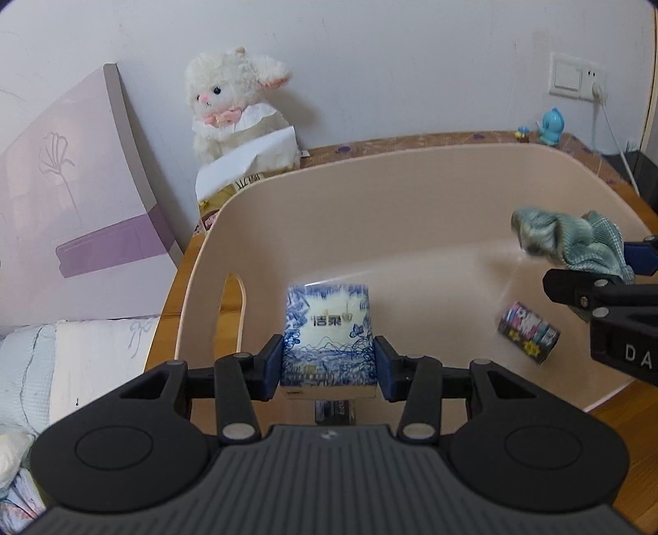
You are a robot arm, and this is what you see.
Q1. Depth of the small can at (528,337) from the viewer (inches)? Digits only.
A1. 7.7

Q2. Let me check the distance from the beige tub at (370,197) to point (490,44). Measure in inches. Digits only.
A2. 16.6

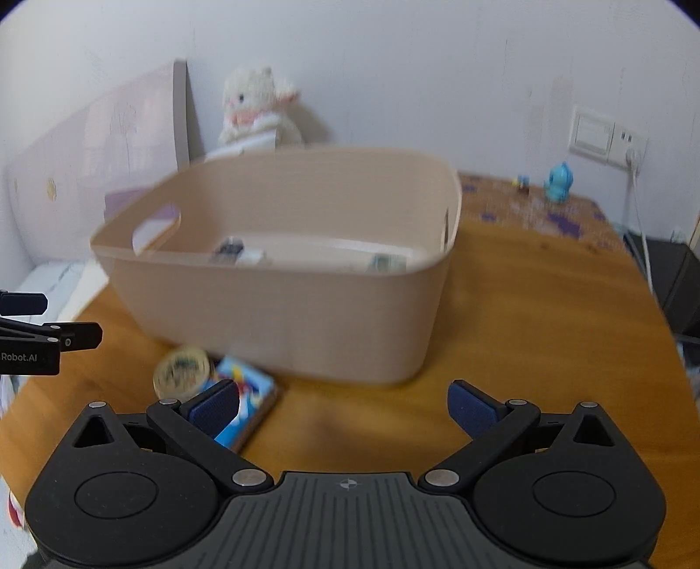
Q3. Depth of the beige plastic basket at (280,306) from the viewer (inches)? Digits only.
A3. 7.0

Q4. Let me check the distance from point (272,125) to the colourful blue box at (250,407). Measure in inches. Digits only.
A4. 18.0

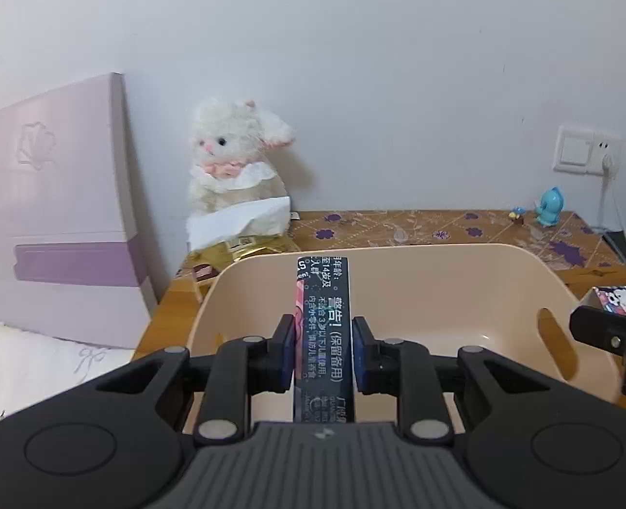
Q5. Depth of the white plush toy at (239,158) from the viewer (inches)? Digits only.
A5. 19.1

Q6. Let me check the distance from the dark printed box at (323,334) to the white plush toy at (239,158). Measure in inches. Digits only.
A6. 15.6

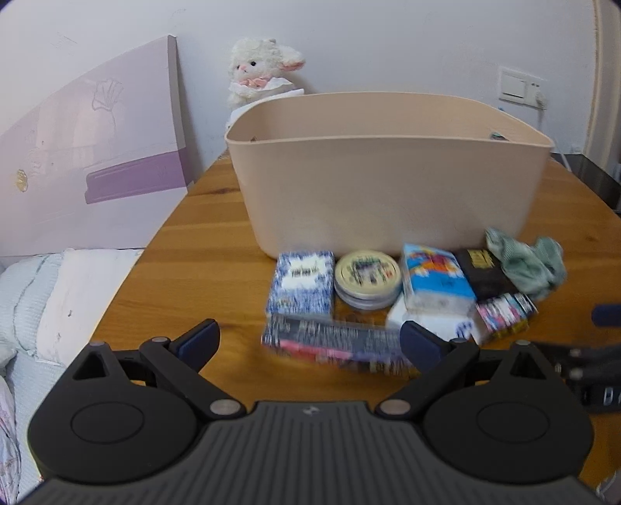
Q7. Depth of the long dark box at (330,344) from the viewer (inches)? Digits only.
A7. 6.8

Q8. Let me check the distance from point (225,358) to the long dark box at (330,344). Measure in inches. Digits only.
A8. 3.1

